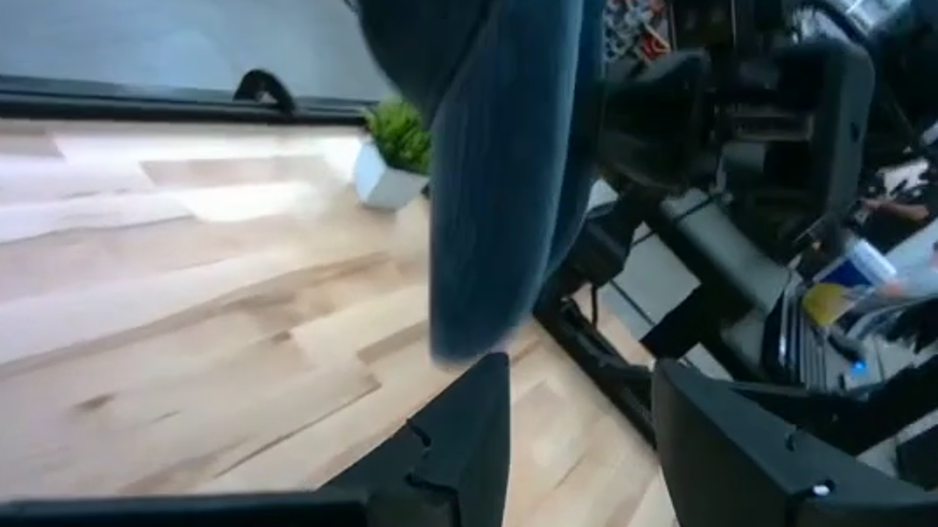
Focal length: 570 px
the hat located at (484, 32) ahead of fingertips along the gripper's axis:
4 centimeters
claw alignment to the hat located at (484, 32):
left 2 centimeters, up 6 centimeters
